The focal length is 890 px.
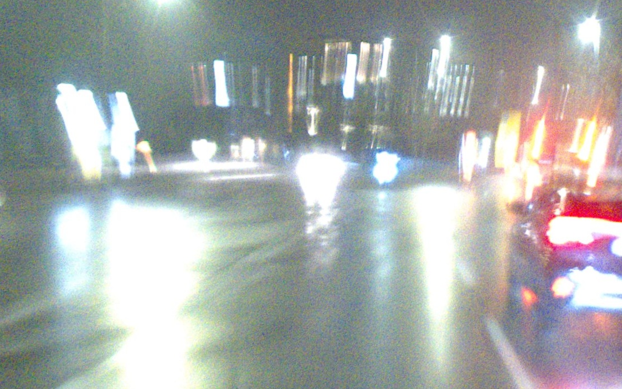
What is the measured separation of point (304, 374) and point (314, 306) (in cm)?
325

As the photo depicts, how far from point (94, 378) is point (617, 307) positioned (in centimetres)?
412

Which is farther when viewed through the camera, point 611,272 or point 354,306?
point 354,306

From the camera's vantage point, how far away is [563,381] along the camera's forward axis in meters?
7.01

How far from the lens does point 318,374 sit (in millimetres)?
6923

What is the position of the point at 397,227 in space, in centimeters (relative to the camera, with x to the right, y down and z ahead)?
(541, 198, 5568)

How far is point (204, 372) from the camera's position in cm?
699

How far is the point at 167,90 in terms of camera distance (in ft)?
154

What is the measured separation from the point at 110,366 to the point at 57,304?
323 centimetres

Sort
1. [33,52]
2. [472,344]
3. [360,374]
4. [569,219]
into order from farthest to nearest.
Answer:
[33,52]
[472,344]
[569,219]
[360,374]

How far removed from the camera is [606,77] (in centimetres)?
4262

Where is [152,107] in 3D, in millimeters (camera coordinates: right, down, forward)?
(-8133, -4255, 46804)

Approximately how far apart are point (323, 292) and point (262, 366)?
13.6 ft

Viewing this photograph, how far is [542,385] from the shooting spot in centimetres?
653

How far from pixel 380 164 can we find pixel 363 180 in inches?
57.5

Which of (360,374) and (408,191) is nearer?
(360,374)

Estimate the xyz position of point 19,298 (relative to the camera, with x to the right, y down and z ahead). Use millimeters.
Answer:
(-3305, 1126, 10530)

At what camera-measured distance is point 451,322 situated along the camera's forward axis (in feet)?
30.0

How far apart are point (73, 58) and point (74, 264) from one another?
2232cm

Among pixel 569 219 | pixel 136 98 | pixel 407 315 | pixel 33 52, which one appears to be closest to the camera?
pixel 569 219

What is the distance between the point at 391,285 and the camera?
1191cm

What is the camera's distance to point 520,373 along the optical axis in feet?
22.8
